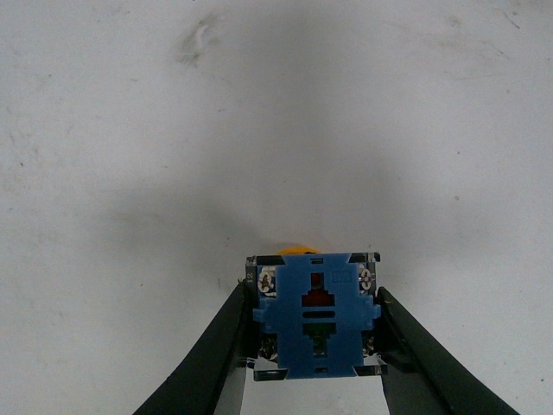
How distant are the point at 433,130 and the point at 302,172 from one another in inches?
2.71

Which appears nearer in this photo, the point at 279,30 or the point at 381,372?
the point at 381,372

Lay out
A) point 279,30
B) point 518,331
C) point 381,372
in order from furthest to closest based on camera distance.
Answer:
1. point 279,30
2. point 518,331
3. point 381,372

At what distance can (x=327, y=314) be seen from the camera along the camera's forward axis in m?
0.086

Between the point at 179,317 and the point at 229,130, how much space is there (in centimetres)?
9.3

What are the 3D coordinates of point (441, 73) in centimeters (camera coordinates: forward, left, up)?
(17.5, -8.4, 7.1)

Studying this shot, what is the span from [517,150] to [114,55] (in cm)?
21.0

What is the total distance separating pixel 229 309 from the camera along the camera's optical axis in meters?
0.084

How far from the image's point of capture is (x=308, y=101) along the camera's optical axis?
0.569 ft

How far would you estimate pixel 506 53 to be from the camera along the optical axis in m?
0.176

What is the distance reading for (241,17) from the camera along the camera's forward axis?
0.180 meters

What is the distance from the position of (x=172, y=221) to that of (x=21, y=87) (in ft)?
0.351

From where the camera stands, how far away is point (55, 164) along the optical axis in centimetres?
17.0

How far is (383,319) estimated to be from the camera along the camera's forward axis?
0.282 ft

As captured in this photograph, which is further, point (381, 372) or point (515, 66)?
point (515, 66)

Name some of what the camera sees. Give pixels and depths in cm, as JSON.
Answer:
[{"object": "button", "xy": [315, 332], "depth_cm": 8.5}]

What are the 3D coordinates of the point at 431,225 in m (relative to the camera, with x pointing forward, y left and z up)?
(0.164, -0.074, -0.006)

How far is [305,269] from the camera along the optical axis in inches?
3.42
